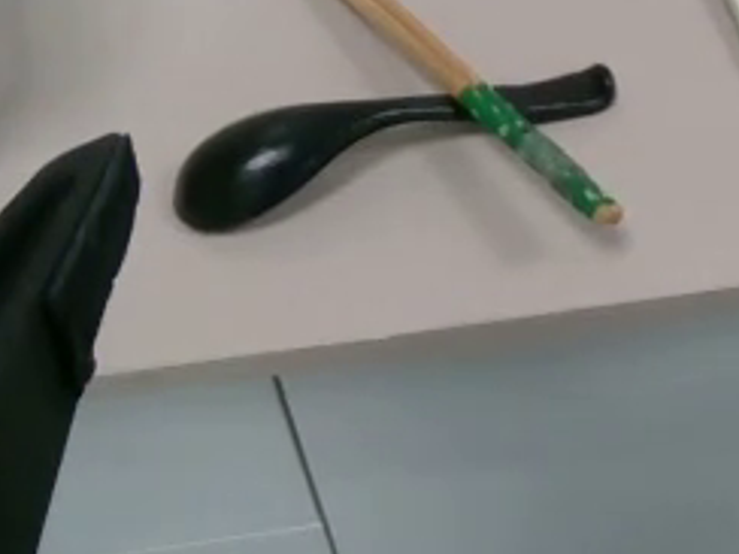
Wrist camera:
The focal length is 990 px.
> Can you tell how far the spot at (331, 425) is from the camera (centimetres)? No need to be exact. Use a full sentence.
The distance from the camera to the spot at (331, 425) is 41 centimetres.
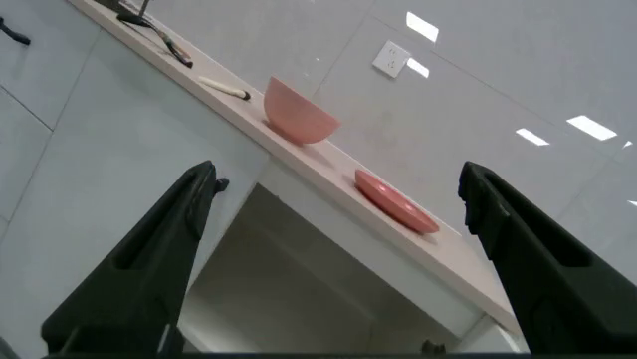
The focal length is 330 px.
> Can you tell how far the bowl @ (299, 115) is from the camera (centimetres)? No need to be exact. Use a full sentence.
The distance from the camera to the bowl @ (299, 115) is 51 centimetres.
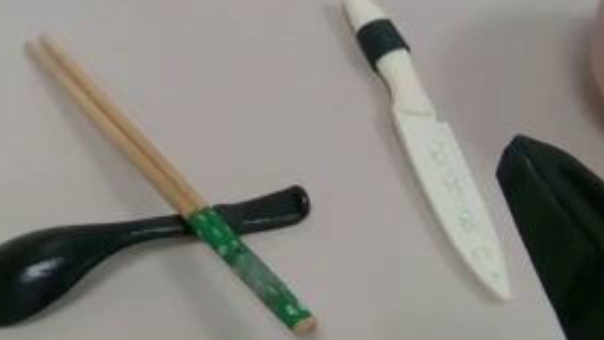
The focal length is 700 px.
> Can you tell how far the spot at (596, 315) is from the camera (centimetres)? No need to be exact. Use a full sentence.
The distance from the camera to the spot at (596, 315) is 11 centimetres.
